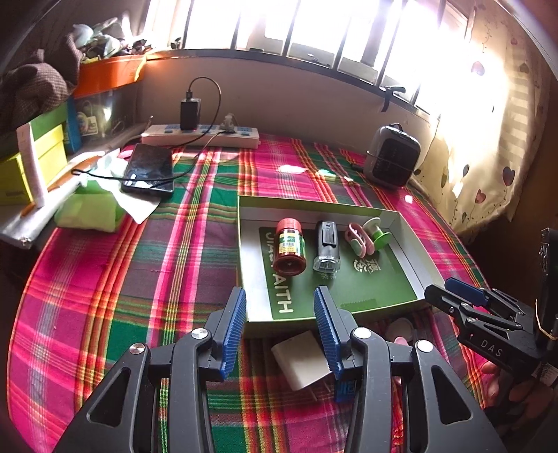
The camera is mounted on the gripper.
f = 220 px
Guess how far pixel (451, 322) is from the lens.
approx. 20.3 cm

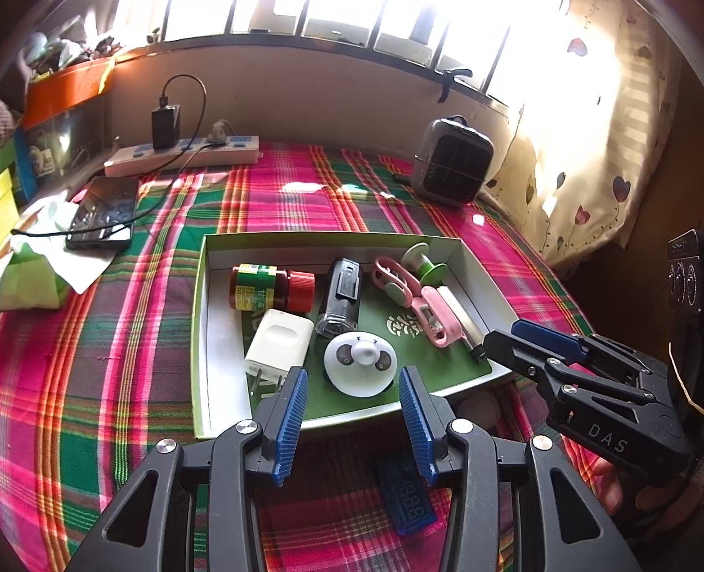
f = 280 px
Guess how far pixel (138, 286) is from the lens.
approx. 17.6 cm

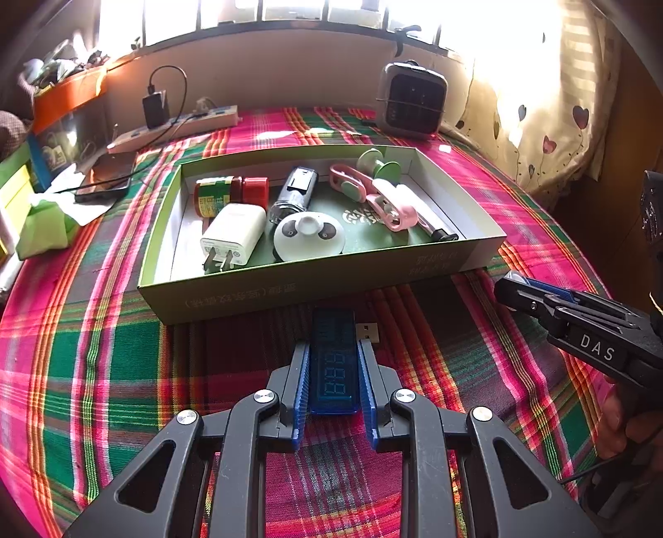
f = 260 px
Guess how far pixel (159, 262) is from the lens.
approx. 12.8 cm

